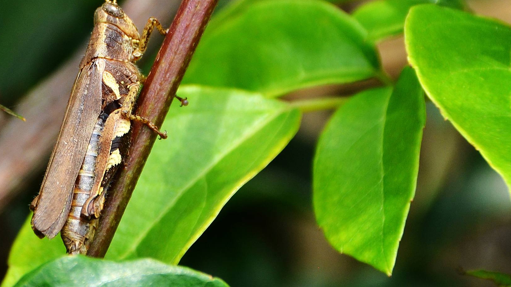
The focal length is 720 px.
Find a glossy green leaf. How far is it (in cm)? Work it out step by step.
Position in the image: (370, 170)
Endpoints: (353, 256), (405, 69)
Apparent span = √((405 - 353)² + (256 - 69)²) = 194 px
Physical span ≈ 2.0 cm
Depth = focal length × physical span / apparent span = 720 × 2.0 / 194 = 7.4 cm
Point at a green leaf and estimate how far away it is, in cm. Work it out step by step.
Position in the image: (184, 176)
Endpoints: (5, 286), (284, 102)
Apparent span = √((284 - 5)² + (286 - 102)²) = 334 px
Physical span ≈ 3.9 cm
Depth = focal length × physical span / apparent span = 720 × 3.9 / 334 = 8.4 cm
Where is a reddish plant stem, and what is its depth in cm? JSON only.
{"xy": [167, 80], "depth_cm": 7.2}
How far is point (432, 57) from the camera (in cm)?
7.2
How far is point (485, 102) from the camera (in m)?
0.069
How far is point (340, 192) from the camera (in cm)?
7.6
